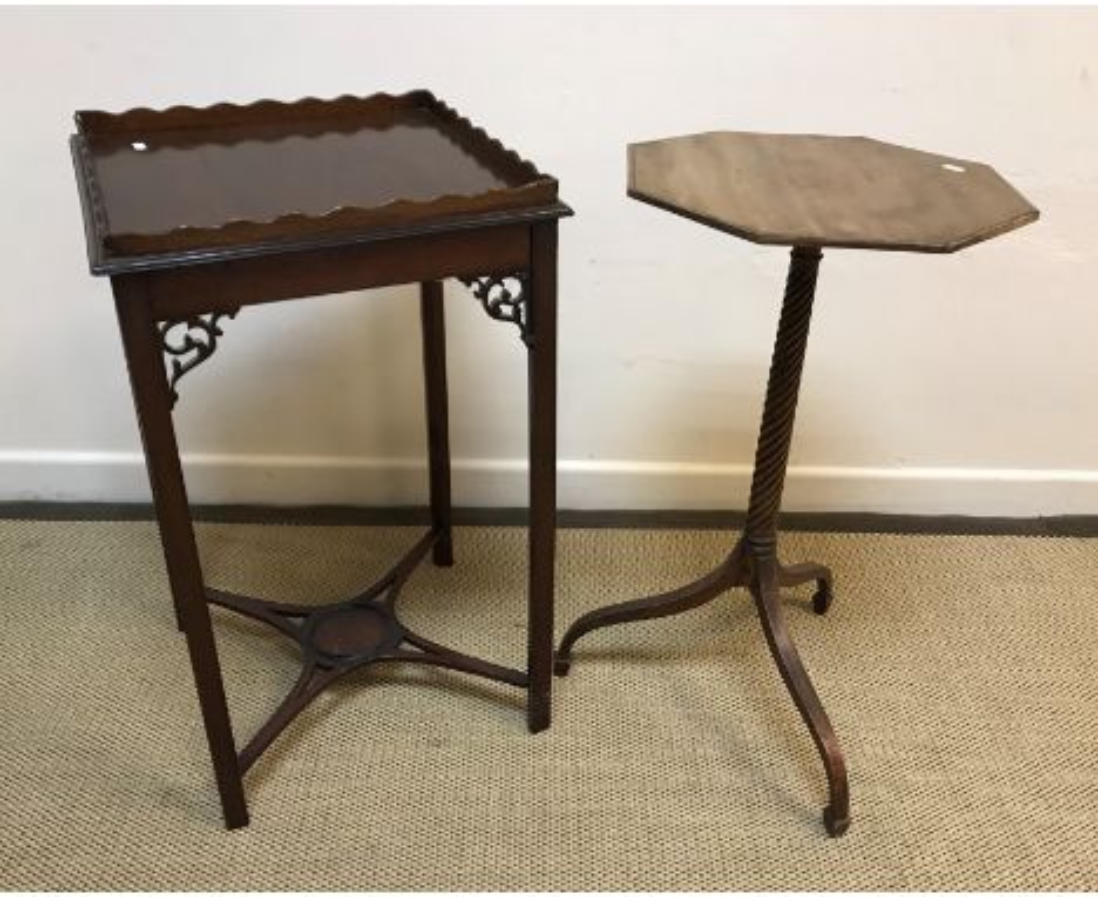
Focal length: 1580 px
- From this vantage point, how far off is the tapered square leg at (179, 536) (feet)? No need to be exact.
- around 5 feet
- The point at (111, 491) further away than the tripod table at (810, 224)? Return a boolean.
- true
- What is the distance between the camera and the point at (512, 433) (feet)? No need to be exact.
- around 8 feet
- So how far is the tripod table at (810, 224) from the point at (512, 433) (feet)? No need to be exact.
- around 3 feet
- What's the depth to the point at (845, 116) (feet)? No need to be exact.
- around 7 feet
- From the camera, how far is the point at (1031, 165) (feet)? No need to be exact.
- around 7 feet
